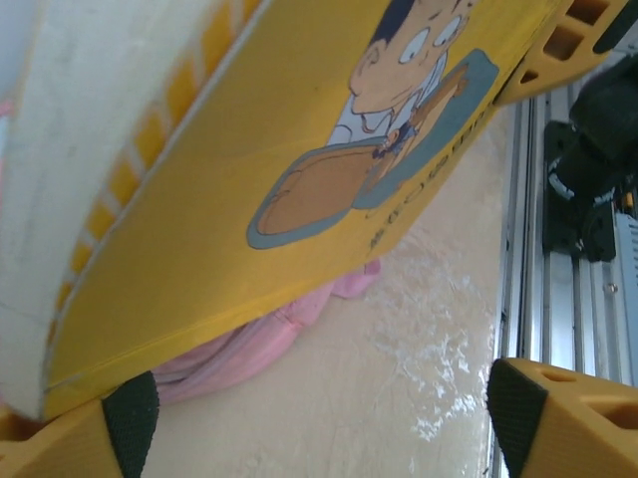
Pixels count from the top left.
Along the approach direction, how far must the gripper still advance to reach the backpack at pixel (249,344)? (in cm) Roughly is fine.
Approx. 18 cm.
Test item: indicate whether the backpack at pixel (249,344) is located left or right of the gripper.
Confirmed: left.
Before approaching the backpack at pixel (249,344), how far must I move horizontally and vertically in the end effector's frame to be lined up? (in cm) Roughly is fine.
It's 6 cm to the left and 15 cm down in the gripper's frame.
